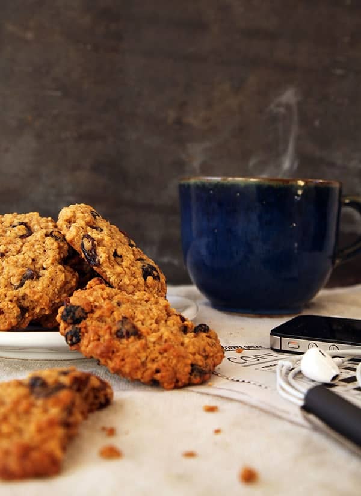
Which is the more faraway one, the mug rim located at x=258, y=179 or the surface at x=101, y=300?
It's the mug rim located at x=258, y=179.
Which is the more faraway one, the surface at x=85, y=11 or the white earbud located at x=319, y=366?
It's the surface at x=85, y=11.
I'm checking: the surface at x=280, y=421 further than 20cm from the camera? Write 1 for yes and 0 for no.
1
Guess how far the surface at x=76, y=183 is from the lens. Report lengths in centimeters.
Approximately 64.7cm.
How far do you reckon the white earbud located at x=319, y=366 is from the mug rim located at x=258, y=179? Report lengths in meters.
~0.156m
